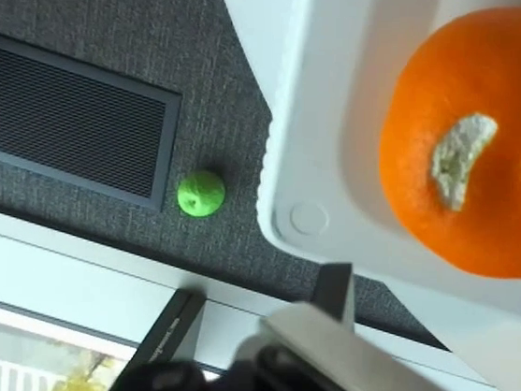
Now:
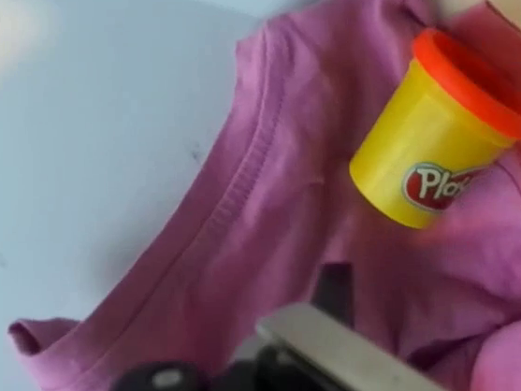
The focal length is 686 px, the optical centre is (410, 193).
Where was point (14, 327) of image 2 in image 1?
out of view
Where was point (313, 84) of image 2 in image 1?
out of view
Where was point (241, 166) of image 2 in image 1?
out of view
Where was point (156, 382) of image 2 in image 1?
on the gripper
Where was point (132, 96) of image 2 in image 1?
out of view
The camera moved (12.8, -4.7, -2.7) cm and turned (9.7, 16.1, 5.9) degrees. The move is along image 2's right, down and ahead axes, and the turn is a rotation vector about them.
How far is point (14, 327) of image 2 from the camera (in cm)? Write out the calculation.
Match in image 1: out of view, so can't triangulate
Depth by eye ~ 21.1 cm
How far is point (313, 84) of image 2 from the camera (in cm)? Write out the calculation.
Match in image 1: out of view, so can't triangulate
Depth by eye ~ 24.1 cm
